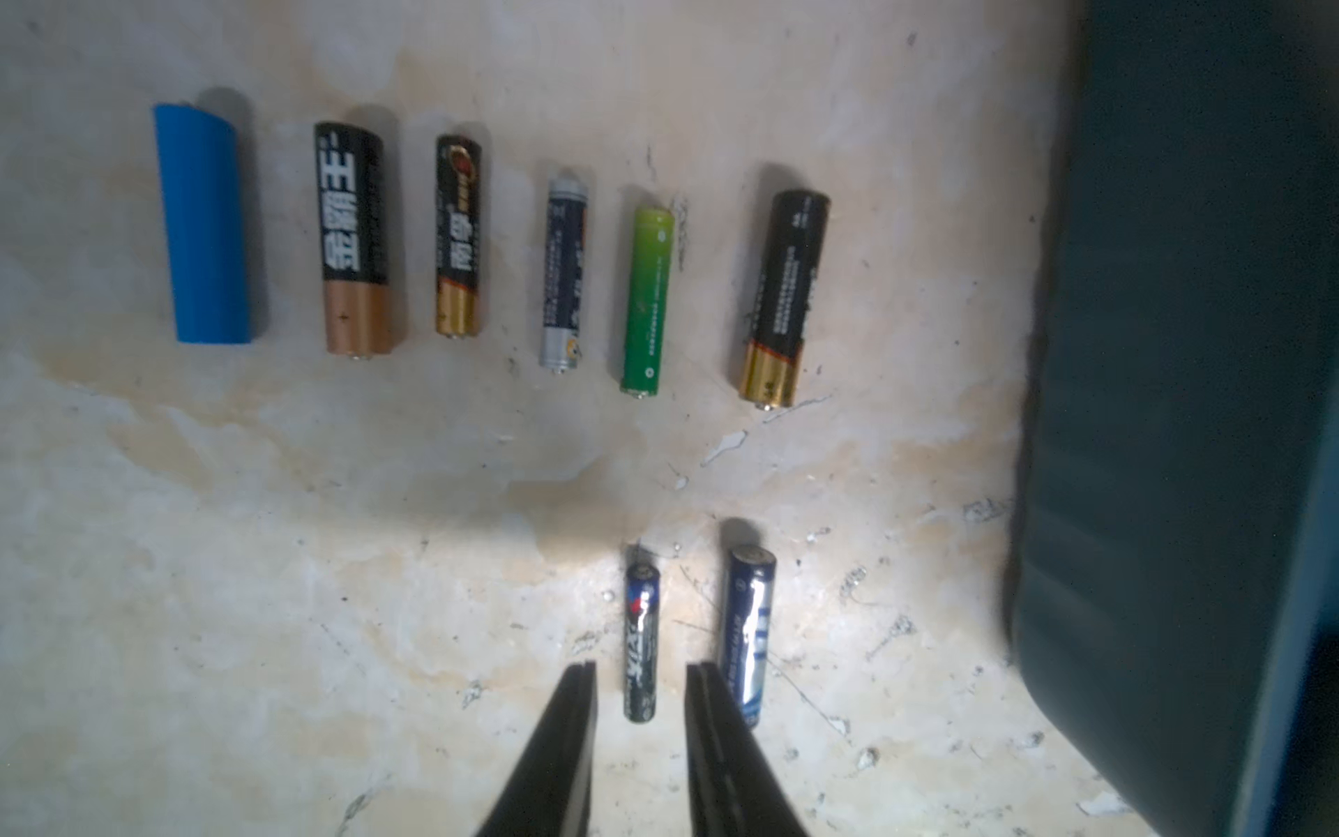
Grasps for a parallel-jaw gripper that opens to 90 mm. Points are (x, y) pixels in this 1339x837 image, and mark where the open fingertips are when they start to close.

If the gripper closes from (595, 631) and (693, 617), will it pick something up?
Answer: Yes

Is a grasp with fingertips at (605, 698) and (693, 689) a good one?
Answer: Yes

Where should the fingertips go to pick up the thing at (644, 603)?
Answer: [[599, 631], [685, 629]]

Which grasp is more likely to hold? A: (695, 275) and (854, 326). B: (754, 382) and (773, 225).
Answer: A

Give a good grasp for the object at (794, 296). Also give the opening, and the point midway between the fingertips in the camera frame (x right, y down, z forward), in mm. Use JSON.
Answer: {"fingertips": [[708, 296], [840, 319]], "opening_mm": 36, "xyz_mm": [32, -27, 122]}

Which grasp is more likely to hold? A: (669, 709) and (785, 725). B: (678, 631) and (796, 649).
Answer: B

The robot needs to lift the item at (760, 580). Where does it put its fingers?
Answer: [[681, 618], [798, 624]]

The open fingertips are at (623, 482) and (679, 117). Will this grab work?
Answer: Yes

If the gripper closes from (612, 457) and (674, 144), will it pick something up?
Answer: Yes

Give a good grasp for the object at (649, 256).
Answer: [[633, 420], [660, 191]]

